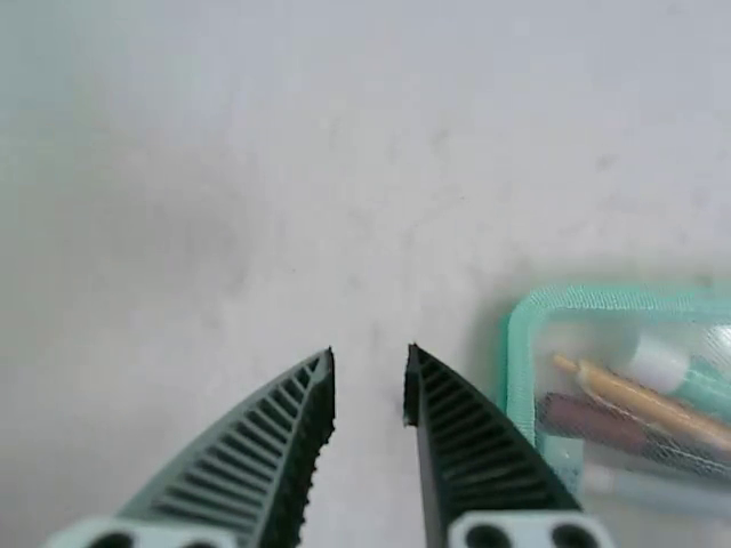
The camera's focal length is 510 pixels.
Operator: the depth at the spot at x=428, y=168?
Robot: ~23.0 centimetres
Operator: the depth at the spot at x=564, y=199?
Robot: ~23.2 centimetres
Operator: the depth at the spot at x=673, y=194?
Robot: ~23.5 centimetres
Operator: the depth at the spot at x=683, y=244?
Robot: ~23.2 centimetres
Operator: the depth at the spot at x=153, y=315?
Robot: ~21.5 centimetres
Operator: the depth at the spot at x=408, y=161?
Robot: ~23.0 centimetres
